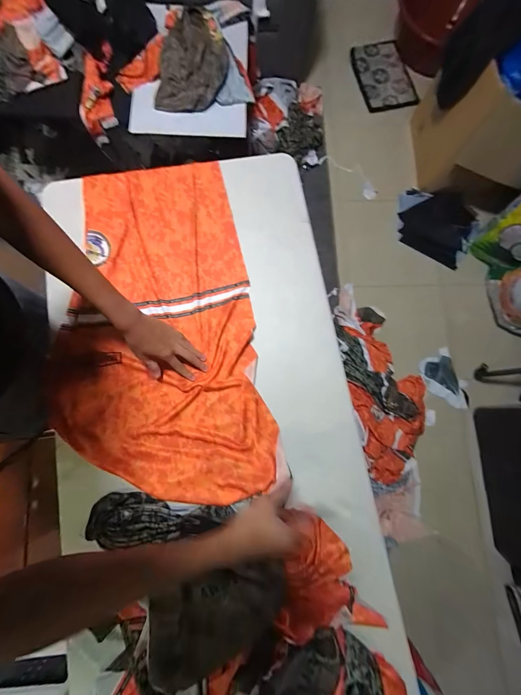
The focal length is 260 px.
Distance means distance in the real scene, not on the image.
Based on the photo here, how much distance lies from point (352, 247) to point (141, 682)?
5.518 ft

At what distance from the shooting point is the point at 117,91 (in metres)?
0.991

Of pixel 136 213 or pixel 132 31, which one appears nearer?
pixel 136 213

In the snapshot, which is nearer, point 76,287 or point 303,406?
point 76,287

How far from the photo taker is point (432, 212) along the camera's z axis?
4.810 feet

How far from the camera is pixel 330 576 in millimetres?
474

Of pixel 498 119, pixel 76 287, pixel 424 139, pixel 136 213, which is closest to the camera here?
pixel 76 287

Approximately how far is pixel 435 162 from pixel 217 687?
208.3 centimetres

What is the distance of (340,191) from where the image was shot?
1.480m

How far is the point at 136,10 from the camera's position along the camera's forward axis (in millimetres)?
1025

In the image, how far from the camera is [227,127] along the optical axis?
3.223 feet

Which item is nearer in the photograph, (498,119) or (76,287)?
(76,287)

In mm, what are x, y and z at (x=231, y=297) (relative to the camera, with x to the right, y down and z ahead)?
(-63, -109, 580)

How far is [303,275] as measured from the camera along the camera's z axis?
624 millimetres

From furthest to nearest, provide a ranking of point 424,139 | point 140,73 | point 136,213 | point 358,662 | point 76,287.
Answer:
1. point 424,139
2. point 140,73
3. point 136,213
4. point 358,662
5. point 76,287

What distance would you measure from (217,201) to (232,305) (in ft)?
0.834

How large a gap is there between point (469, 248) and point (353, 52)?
4.505 ft

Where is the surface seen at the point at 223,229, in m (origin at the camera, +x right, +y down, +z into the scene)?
(-0.086, -0.271, 0.607)

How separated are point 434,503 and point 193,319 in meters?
1.402

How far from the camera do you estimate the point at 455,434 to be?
51.21 inches

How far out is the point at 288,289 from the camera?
2.119 ft

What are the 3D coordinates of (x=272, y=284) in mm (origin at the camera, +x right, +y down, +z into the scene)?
(30, -162, 674)

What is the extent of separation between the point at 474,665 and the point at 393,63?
3142 mm
